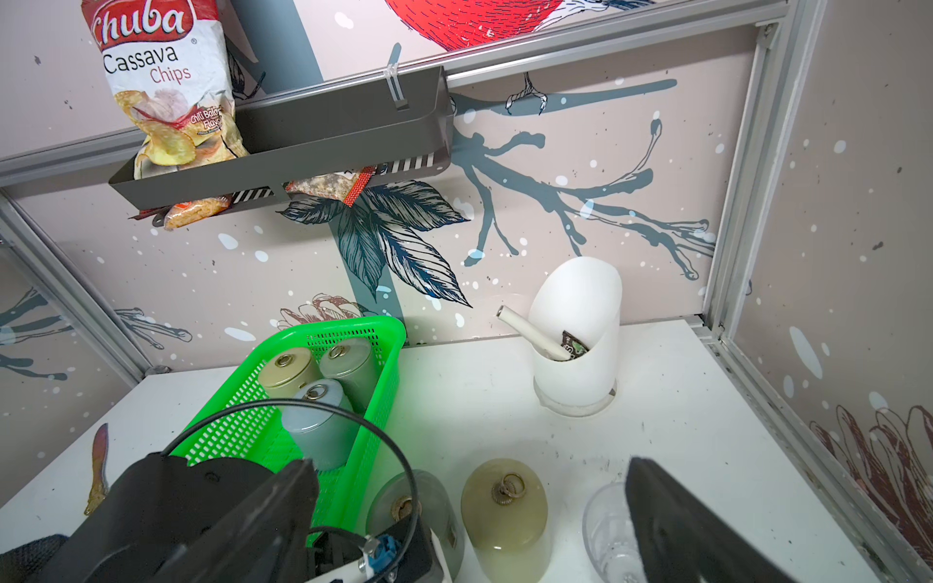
In 3D, how far are the fingertips from the grey canister at (322, 432)?
Answer: 15.4 inches
